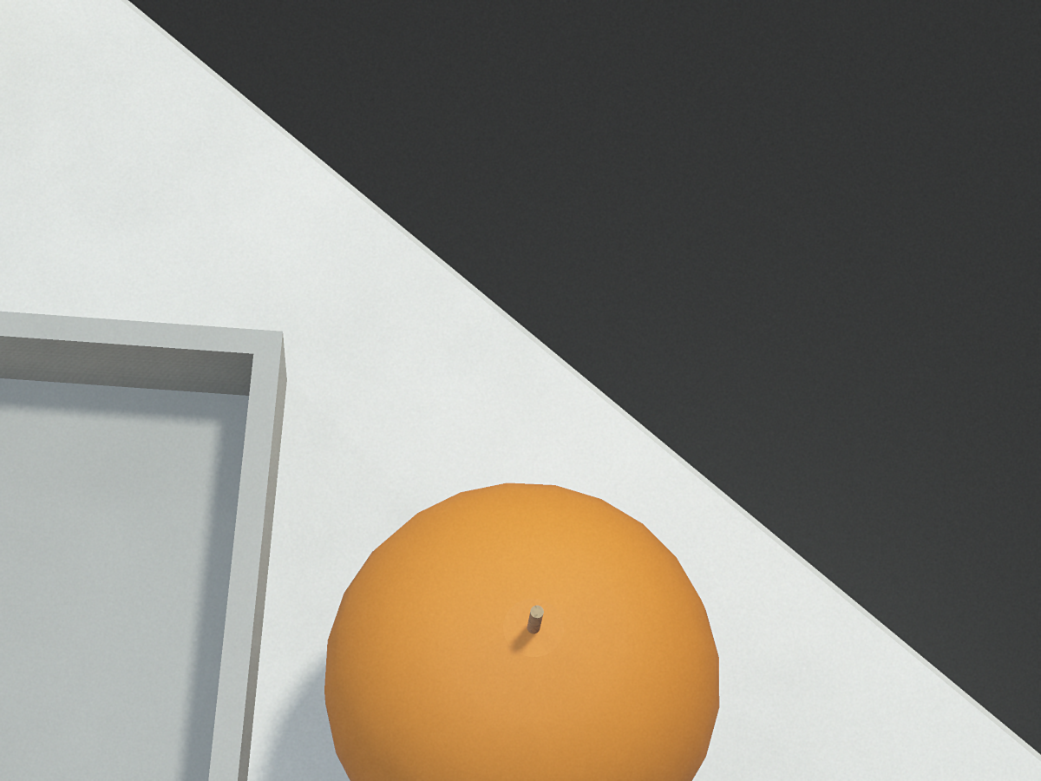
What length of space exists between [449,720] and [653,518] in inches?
4.22

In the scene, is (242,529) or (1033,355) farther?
(1033,355)

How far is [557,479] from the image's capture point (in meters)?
0.529

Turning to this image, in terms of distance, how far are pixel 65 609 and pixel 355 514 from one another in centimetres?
6.8

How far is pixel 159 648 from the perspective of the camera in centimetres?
50.5

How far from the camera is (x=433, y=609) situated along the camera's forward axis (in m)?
0.441

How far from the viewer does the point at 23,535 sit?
1.684ft

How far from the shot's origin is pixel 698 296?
1.508 meters

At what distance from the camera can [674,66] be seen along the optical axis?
1.575 metres

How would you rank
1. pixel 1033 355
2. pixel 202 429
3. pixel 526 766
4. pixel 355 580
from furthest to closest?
pixel 1033 355 → pixel 202 429 → pixel 355 580 → pixel 526 766

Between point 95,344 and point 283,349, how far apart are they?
4.1 centimetres

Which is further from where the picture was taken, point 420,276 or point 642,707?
point 420,276

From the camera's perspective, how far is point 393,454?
52.9 cm

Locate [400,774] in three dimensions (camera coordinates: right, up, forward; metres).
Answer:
(-0.023, -0.074, 0.443)

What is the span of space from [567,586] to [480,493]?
3.4cm

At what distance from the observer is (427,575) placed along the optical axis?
44.6 centimetres

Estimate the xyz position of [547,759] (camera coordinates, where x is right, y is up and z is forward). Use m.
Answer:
(0.005, -0.070, 0.434)

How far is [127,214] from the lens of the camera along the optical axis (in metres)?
0.549

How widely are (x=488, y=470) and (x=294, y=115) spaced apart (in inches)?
41.09

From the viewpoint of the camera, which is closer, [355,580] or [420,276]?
[355,580]

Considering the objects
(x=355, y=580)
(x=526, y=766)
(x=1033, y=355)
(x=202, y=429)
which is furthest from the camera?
(x=1033, y=355)

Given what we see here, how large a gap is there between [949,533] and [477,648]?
1.057 meters

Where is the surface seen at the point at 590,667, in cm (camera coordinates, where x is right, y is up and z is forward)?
(1.3, -5.3, 43.7)
